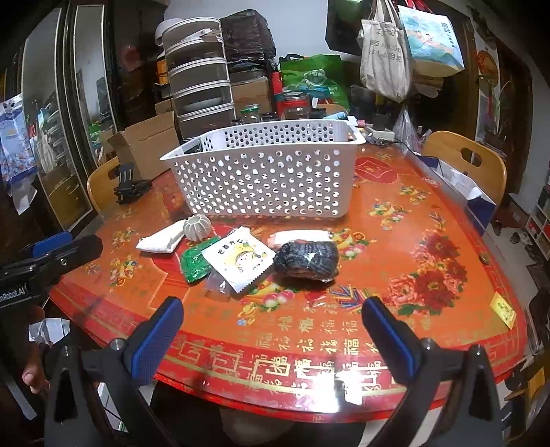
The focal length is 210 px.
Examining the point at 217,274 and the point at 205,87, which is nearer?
the point at 217,274

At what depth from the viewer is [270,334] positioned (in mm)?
189

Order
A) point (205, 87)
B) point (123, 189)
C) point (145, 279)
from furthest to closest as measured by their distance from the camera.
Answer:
point (205, 87)
point (123, 189)
point (145, 279)

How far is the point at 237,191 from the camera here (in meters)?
0.295

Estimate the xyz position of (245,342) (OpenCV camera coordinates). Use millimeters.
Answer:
(-26, 102, 184)

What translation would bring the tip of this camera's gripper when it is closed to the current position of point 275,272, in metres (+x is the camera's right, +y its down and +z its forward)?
(0.003, 0.006, 0.121)

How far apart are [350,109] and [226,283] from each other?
127.0 cm

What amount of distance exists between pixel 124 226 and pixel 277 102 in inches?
42.85

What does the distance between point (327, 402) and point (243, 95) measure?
1.259 meters

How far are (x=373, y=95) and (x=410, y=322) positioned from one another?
1.311m

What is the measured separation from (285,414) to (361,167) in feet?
1.670

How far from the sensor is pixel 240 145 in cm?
44.8

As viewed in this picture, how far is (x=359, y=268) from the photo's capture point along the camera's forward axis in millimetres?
237

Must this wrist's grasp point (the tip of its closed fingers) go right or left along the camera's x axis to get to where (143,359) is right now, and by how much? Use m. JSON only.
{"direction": "left", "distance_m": 0.051}

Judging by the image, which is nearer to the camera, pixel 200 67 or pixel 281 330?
pixel 281 330

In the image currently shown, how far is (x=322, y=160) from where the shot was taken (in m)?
0.240

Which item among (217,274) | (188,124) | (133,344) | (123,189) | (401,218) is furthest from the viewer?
(188,124)

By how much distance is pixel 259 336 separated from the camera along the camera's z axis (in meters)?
0.189

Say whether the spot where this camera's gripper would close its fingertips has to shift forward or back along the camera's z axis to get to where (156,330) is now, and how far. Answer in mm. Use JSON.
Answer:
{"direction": "back", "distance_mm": 55}

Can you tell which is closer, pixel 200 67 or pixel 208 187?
pixel 208 187

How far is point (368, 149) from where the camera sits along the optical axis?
589mm

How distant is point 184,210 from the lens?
1.329 feet

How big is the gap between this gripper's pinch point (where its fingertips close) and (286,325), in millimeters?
84

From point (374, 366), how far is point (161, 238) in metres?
0.319

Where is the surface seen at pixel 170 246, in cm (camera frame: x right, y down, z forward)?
(-15.2, 1.4, 28.9)

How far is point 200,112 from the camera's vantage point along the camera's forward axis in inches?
25.78

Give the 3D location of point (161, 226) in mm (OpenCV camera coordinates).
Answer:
(-216, -20, 369)
